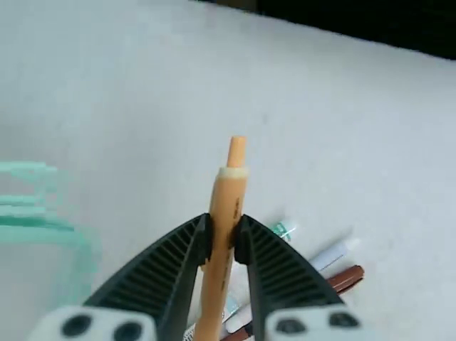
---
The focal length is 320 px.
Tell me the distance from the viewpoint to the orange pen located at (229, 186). Its depth is about 13.6 cm.
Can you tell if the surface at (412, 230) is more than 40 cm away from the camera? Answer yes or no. No
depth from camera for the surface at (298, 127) 33.0 cm from the camera.
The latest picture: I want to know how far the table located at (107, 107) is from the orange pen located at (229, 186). My estimate is 27.2 cm.
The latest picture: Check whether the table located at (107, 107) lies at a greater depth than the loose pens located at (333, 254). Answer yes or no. Yes
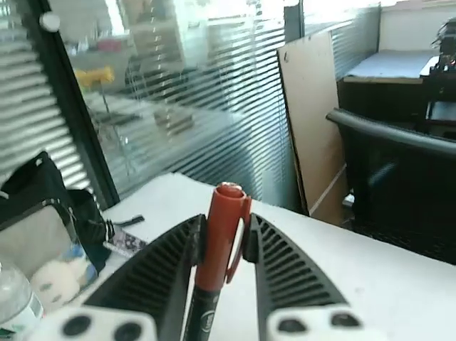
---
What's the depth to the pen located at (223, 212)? Maybe 13.0 cm.
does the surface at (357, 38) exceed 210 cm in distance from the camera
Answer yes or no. No
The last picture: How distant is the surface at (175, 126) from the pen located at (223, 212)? Roughly 80.1 cm in a straight line.
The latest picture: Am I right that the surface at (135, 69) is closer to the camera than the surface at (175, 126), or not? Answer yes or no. Yes
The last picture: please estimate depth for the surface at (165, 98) The camera is 85.5 cm from the surface at (165, 98).
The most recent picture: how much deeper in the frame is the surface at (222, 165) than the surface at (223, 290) It's 56.2 cm deeper.
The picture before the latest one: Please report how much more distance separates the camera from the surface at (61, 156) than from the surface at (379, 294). Just about 6.3 cm.
